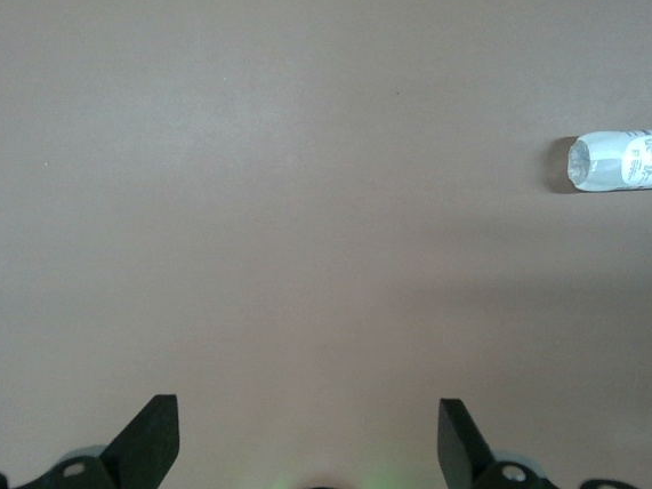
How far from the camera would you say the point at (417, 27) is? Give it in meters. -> 0.584 meters
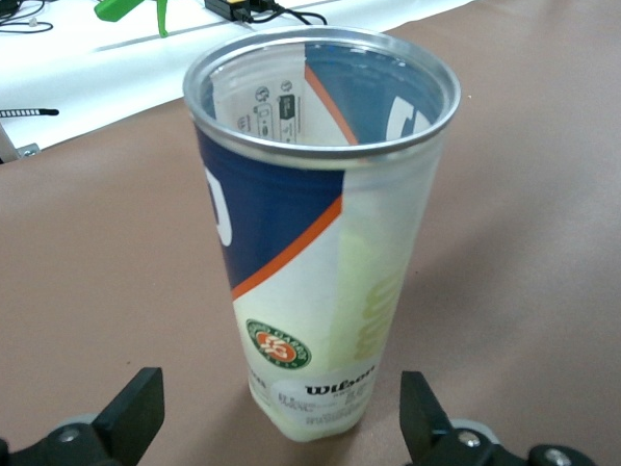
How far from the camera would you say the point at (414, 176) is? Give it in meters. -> 0.103 meters
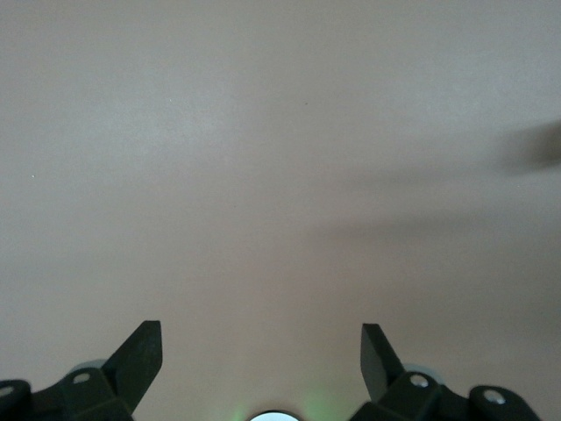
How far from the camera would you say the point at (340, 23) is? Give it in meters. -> 0.562 meters
